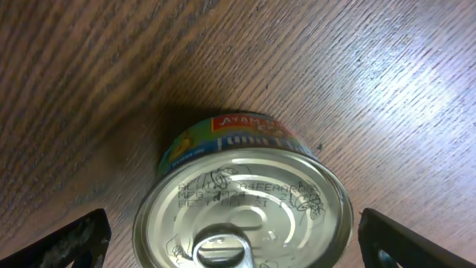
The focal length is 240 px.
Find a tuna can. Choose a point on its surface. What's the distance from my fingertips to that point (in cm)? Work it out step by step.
Where the fingertips would meet: pixel (235, 222), depth ≈ 9.5 cm
Tuna can: pixel (247, 181), depth ≈ 7.7 cm
Forward = object depth − fingertip depth = 7.7 − 9.5 = -1.8 cm
Right of the fingertips ≈ 0.4 cm
Down from the fingertips ≈ -2.0 cm
Total distance = √(forward² + right² + down²) = √((-1.8)² + 0.4² + (-2.0)²) = 2.7 cm
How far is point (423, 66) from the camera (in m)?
0.098
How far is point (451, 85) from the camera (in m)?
0.103
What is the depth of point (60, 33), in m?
0.080
